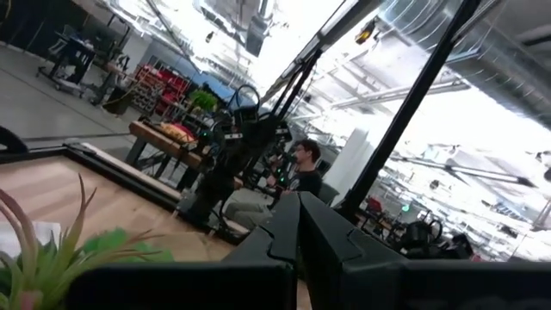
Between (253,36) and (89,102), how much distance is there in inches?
125.94

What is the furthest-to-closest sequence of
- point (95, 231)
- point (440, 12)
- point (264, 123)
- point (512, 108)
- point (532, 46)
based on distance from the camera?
point (512, 108)
point (532, 46)
point (440, 12)
point (264, 123)
point (95, 231)

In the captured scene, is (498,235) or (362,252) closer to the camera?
(362,252)

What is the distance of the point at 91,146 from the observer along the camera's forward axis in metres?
0.803

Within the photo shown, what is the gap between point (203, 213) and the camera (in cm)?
75.7

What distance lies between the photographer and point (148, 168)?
2.170m

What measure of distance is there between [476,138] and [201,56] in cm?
484.4

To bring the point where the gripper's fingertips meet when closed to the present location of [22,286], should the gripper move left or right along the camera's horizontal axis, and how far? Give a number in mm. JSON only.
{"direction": "left", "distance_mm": 131}

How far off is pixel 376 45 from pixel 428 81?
320.8 cm

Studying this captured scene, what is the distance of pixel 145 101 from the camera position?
200.40 inches

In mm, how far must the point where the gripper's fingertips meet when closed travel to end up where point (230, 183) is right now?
668

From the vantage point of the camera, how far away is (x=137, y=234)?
0.539 metres

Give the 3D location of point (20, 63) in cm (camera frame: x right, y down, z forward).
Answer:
(-441.0, -161.8, 474.7)

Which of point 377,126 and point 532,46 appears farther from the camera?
point 377,126

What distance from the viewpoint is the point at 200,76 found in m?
5.261

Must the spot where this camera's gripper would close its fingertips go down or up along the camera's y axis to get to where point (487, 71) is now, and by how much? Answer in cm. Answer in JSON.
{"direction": "up", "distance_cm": 78.4}

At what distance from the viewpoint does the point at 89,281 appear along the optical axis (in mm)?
35

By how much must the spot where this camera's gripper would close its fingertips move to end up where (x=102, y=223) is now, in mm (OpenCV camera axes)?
(-331, 102, 398)

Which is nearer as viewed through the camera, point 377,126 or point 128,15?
point 377,126

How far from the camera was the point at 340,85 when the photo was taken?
5.116 metres

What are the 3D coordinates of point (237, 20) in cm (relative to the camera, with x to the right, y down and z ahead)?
(-69.7, -239.1, 483.7)

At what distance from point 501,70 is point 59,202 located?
3.103 metres

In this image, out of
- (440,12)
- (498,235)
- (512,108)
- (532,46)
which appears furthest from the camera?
(498,235)

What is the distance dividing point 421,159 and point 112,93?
5.693 meters

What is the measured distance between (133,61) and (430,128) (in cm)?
545.0

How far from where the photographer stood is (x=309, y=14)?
3675mm

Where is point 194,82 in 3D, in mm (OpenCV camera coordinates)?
(-1561, -1416, 5237)
